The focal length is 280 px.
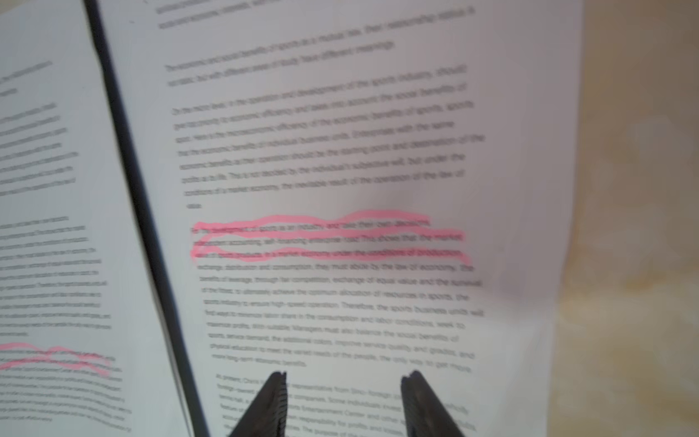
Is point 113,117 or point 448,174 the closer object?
point 448,174

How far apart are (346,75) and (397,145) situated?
0.117 feet

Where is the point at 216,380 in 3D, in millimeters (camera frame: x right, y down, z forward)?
(-80, 90, 163)

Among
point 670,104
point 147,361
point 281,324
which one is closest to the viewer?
point 670,104

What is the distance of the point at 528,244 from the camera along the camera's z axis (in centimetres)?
11.8

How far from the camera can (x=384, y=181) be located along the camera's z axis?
0.126 m

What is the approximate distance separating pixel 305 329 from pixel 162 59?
14.6 cm

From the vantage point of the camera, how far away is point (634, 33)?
0.102 meters

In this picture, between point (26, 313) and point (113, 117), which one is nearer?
point (113, 117)

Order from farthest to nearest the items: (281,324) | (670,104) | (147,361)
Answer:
(147,361) → (281,324) → (670,104)

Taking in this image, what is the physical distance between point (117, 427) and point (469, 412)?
0.229 metres

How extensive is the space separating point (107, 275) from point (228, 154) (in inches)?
4.27

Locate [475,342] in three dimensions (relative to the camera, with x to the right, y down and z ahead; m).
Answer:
(0.058, 0.053, 0.129)

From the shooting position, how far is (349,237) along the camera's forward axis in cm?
13.3

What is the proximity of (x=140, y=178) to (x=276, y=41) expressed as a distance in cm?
10.1

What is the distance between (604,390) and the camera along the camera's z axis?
4.76 inches

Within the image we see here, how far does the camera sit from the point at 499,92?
112 mm

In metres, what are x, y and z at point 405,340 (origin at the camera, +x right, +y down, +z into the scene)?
(0.027, 0.056, 0.135)

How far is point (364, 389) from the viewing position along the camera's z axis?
0.472ft

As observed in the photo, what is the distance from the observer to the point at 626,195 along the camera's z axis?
0.359ft

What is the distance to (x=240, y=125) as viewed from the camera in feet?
0.445

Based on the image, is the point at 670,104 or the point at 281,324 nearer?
the point at 670,104

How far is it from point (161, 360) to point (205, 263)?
70 millimetres
